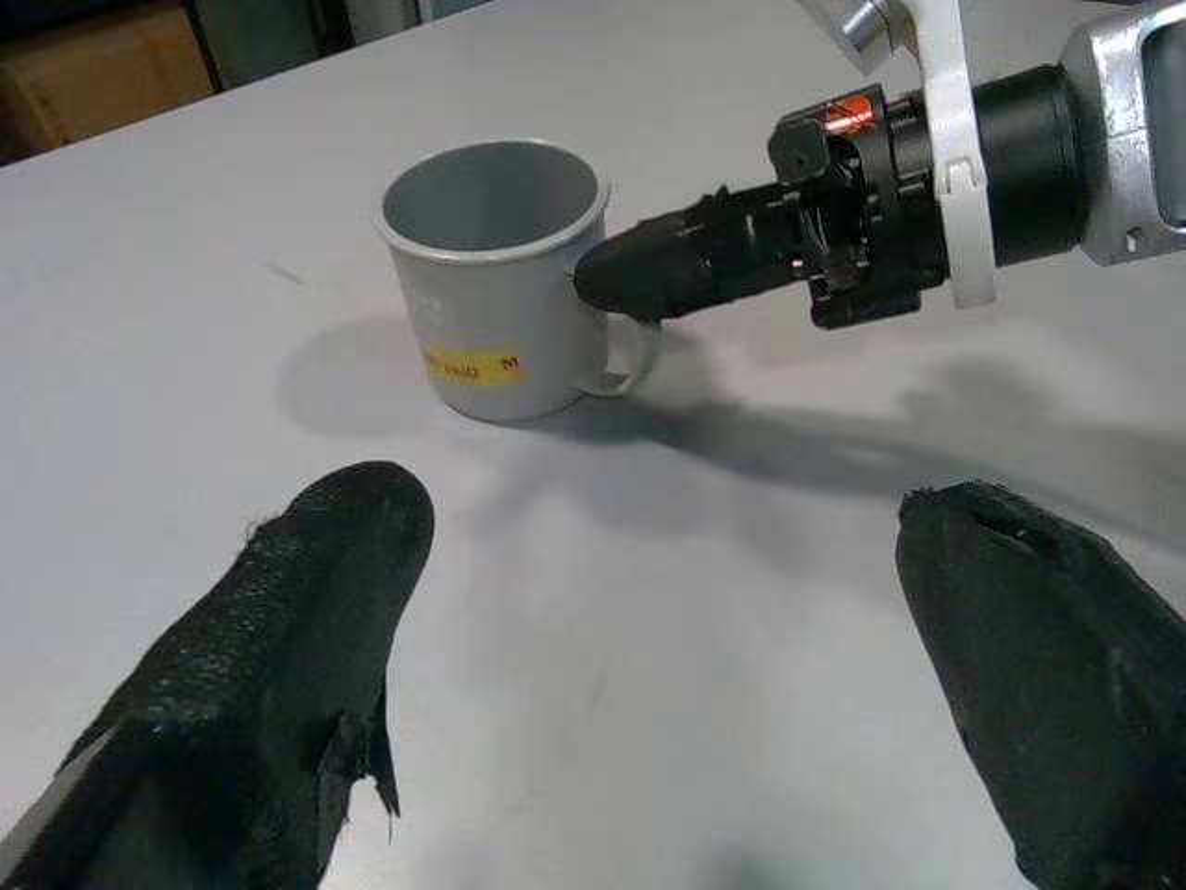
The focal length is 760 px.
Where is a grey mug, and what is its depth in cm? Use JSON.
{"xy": [492, 279], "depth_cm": 25.6}
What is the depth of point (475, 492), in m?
0.288
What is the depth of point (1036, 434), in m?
0.296
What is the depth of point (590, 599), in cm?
25.5
